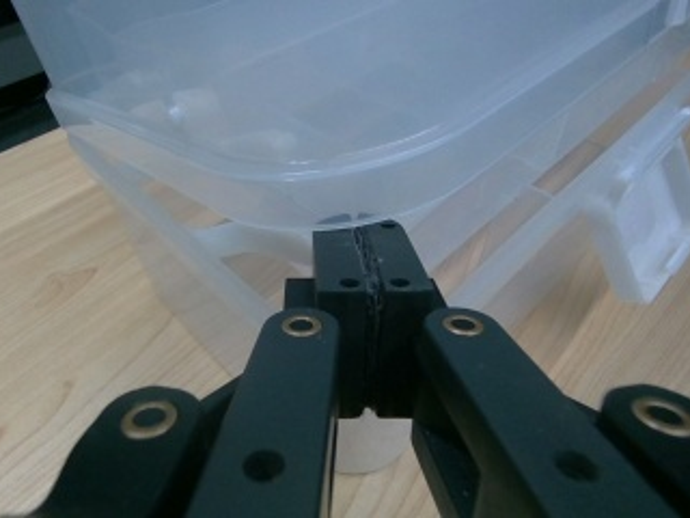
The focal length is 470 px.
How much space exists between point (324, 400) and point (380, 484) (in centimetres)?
15.0

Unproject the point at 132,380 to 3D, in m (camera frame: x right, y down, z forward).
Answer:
(-0.104, 0.059, 0.222)

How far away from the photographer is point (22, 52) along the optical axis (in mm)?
1343

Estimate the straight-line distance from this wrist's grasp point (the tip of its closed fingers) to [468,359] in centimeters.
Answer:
4.7

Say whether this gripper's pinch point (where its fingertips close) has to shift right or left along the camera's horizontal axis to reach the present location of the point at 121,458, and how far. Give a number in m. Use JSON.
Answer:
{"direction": "left", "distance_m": 0.029}

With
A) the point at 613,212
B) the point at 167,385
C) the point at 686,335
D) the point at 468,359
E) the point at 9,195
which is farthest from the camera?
the point at 9,195

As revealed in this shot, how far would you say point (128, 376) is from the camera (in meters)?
0.224

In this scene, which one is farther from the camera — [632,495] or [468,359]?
[468,359]

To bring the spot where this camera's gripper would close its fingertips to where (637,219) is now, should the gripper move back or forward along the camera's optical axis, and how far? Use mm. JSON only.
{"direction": "forward", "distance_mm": 78}

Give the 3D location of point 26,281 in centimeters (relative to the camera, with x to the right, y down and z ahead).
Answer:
(-18.9, 1.3, 26.6)

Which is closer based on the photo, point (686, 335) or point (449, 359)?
point (449, 359)

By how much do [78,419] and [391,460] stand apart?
0.468 ft

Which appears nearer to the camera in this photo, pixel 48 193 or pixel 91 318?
pixel 91 318

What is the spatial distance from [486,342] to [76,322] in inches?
9.52

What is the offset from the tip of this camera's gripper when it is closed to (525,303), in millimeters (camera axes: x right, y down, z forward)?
(87, 20, 130)

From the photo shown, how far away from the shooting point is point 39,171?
1.116 feet

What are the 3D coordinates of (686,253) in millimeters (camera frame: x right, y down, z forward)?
(146, -2, 207)

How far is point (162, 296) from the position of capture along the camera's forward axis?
246 millimetres

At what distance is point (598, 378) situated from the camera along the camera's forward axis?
0.226 m

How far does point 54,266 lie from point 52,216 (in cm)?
5.0

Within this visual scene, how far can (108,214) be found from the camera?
30.7 cm

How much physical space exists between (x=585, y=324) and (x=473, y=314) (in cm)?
19.6

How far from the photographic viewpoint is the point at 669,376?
22.7 cm

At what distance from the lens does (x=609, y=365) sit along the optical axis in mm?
231

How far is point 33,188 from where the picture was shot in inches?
12.86

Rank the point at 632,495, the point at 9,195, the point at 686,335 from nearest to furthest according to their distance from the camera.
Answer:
1. the point at 632,495
2. the point at 686,335
3. the point at 9,195

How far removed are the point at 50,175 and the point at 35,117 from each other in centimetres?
170.4
